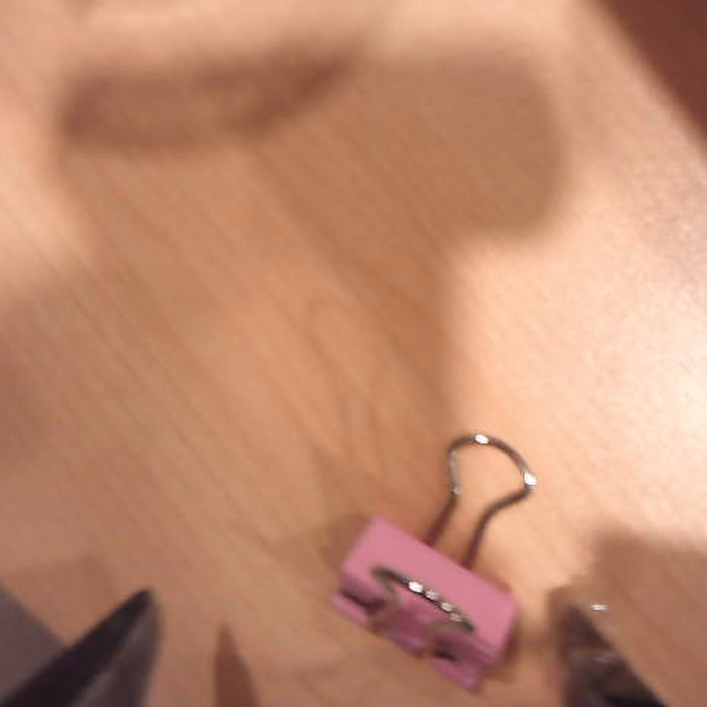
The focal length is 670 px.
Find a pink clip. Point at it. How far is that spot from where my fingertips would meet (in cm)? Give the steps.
Where the fingertips would meet: at (356, 612), depth ≈ 9.6 cm
Pink clip: at (405, 589), depth ≈ 10.2 cm
Forward = object depth − fingertip depth = 10.2 − 9.6 = 0.6 cm
Right of the fingertips ≈ 0.7 cm
Down from the fingertips ≈ -0.1 cm
Straight-line distance = √(forward² + right² + down²) = √(0.6² + 0.7² + (-0.1)²) = 0.9 cm
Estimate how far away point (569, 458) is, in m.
0.10
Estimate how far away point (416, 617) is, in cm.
10.3
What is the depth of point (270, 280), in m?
0.11
